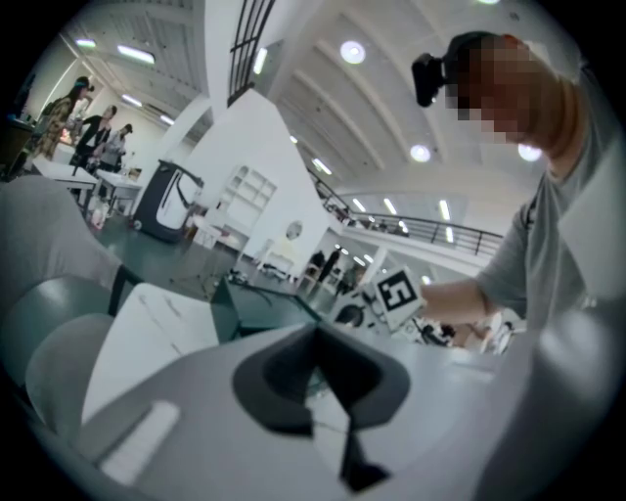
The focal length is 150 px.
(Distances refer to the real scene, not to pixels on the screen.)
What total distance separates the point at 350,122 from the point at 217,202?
17.804 ft

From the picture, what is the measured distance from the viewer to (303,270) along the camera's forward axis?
4.249m

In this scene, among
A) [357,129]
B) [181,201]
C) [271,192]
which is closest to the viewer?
[181,201]

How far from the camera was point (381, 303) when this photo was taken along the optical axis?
0.214m

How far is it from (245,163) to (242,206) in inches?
36.27

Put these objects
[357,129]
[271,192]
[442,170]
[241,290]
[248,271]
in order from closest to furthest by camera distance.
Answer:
1. [241,290]
2. [248,271]
3. [271,192]
4. [442,170]
5. [357,129]

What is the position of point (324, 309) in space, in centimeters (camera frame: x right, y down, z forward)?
(23.3, 135.2, 319.1)

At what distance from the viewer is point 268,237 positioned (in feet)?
11.275

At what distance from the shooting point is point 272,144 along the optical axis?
9.441 feet

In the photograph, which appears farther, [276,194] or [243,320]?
[276,194]

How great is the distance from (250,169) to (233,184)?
1.572ft

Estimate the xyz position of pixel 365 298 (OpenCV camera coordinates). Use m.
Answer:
(0.092, 0.088, 0.249)

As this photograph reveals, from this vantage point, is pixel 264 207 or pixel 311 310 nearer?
pixel 311 310

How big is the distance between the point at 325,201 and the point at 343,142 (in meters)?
2.868

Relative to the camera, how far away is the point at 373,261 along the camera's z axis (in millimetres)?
4516

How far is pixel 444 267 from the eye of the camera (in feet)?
9.488

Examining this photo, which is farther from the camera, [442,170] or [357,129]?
[357,129]

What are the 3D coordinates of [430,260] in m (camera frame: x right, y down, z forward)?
(2.981, 0.272, 3.176)

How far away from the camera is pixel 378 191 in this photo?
5770 mm

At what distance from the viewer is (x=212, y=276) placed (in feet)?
5.665

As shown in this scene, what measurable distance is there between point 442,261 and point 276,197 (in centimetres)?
431.6

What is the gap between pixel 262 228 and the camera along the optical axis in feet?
10.837

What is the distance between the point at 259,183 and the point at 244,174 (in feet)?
1.255
